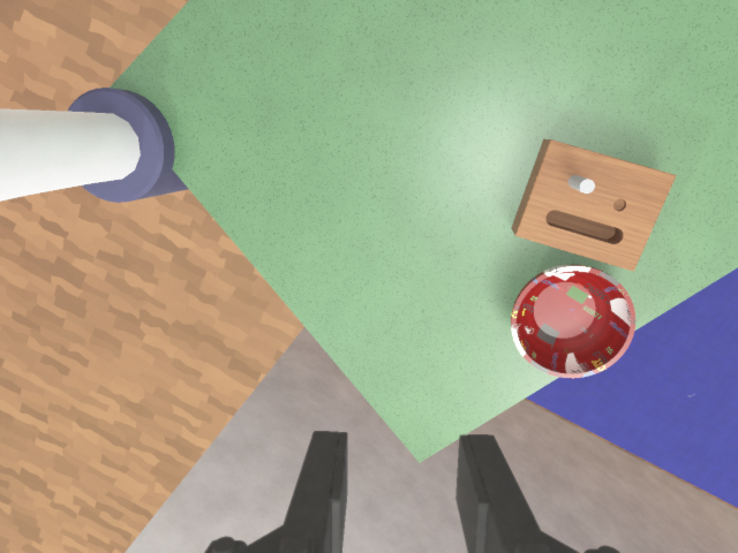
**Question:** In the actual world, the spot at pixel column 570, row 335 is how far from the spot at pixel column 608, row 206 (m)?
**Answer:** 0.109 metres.

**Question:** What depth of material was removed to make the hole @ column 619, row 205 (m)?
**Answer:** 0.004 metres.

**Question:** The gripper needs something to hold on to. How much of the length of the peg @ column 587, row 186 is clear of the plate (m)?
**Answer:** 0.037 metres.

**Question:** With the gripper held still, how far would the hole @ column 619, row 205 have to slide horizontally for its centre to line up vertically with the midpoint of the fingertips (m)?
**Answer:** 0.134 metres.

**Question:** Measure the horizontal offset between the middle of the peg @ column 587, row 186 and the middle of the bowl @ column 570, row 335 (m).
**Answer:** 0.102 metres.

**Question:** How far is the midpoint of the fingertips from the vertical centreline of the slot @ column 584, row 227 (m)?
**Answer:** 0.108 metres.

